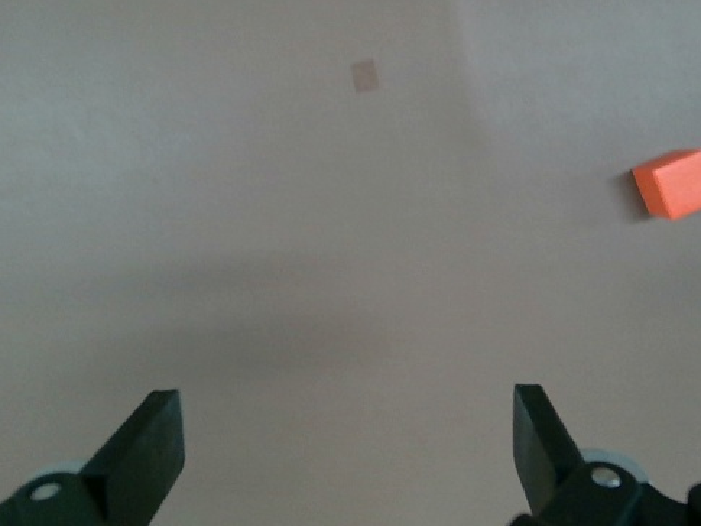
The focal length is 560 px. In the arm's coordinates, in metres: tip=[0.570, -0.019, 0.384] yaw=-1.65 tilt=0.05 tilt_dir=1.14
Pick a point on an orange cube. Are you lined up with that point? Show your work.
Orange cube: at (678, 187)
Going straight down, the gripper lands at: (396, 221)
Error right in the picture ≈ 0.252 m
Error up in the picture ≈ 0.032 m
Picture right, in the arm's axes = (cos(yaw), sin(yaw)) = (cos(-1.65), sin(-1.65)) = (-0.079, -0.997)
Picture up, in the arm's axes = (-sin(yaw), cos(yaw)) = (0.997, -0.079)
Move = error right × picture right + error up × picture up = 0.252 × (-0.079, -0.997) + 0.032 × (0.997, -0.079) = (0.012, -0.254) m
Goal = tip + move = (0.570, -0.019) + (0.012, -0.254) = (0.582, -0.273) m
Length of the move = √(0.012² + (-0.254)²) = 0.254 m
Lined up (within 0.02 m)? 0.254 ≥ 0.02, so no
